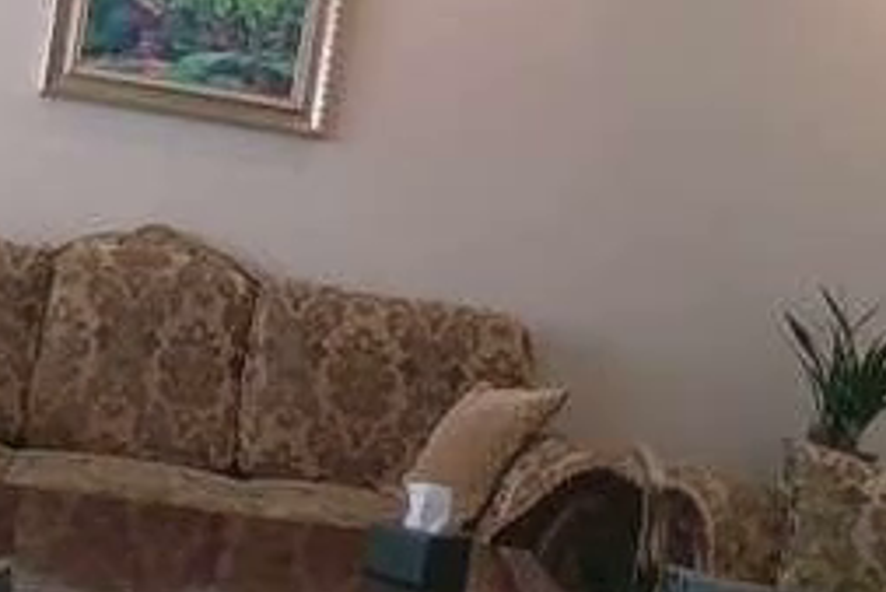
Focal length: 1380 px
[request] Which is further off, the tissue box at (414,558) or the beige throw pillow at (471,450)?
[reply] the beige throw pillow
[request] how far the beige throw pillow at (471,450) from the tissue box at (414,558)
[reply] 1157 millimetres
